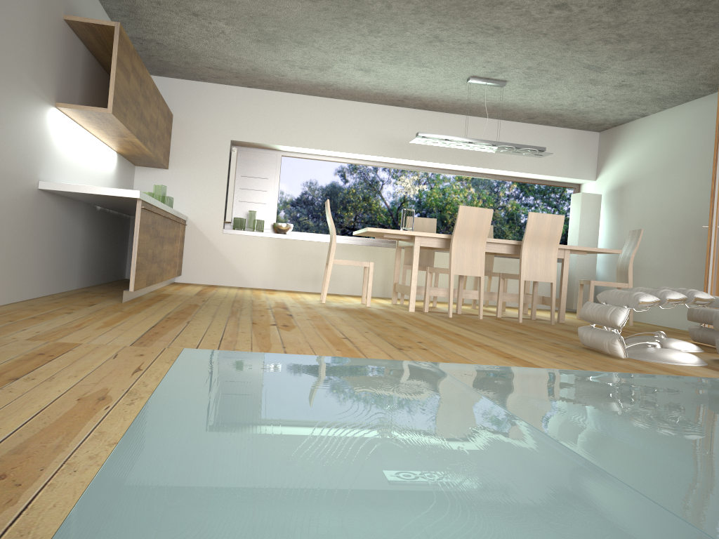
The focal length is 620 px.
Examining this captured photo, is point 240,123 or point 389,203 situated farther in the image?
point 389,203

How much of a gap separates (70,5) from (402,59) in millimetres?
2981

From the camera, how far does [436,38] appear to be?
549cm

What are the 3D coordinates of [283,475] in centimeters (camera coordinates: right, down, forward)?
(-15, 45, 125)

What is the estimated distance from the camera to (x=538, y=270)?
5.76 metres

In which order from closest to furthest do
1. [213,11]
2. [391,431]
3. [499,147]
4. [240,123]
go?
[391,431] < [213,11] < [499,147] < [240,123]

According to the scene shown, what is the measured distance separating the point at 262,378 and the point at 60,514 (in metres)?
1.21

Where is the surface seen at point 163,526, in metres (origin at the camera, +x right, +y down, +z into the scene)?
(-0.31, 0.44, 0.98)

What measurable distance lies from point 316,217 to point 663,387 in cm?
592

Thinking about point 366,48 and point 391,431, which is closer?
point 391,431

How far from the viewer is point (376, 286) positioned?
7922 millimetres

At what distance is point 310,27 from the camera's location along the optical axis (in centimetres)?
547

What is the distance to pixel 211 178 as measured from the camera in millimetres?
7576

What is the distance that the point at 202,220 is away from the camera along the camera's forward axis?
24.8 ft

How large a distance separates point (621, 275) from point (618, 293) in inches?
123

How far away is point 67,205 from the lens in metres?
4.87

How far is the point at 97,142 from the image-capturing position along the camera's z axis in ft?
18.4

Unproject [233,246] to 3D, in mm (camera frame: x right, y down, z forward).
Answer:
(-1543, -51, 7618)

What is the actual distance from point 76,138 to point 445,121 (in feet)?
15.3

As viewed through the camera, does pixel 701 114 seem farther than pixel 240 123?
No

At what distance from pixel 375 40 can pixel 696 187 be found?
12.1 feet

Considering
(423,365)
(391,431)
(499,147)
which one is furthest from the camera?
(499,147)

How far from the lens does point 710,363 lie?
3772mm
